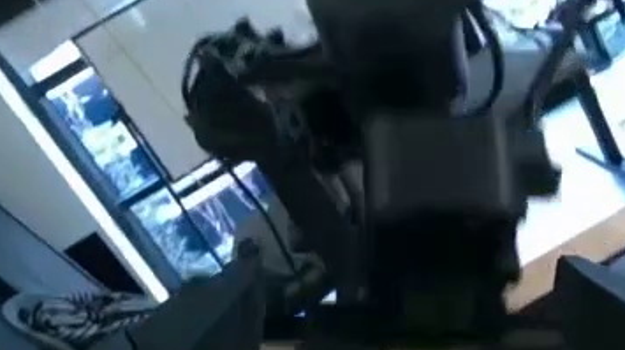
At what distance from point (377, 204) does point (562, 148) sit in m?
3.236

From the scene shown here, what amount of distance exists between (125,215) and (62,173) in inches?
17.38

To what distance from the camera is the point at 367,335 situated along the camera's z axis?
7.37 inches

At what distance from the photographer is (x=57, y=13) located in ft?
10.733

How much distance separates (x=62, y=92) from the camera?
3.420m

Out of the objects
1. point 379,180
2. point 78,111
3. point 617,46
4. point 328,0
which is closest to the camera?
point 379,180

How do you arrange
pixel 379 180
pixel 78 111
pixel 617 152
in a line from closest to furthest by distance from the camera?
pixel 379 180, pixel 617 152, pixel 78 111

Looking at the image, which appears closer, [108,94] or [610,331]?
[610,331]

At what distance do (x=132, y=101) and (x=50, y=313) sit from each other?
1702mm

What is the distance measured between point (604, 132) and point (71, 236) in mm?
2924

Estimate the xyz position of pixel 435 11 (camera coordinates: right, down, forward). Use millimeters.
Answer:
(49, -64, 221)

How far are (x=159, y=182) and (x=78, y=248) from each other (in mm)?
591

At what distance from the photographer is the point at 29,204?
10.833 ft

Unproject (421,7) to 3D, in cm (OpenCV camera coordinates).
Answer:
(4.3, -6.5, 22.1)

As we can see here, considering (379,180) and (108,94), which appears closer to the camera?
(379,180)

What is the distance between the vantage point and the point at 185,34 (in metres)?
3.119

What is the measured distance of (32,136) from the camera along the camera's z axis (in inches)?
130.33

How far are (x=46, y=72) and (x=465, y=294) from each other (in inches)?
142.07

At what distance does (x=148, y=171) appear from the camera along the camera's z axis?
3.526 meters

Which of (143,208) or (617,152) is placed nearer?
(617,152)

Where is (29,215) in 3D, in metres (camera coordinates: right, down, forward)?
(-1.561, 0.227, 3.301)

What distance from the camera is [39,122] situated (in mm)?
3392

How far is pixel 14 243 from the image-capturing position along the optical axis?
3.004 m
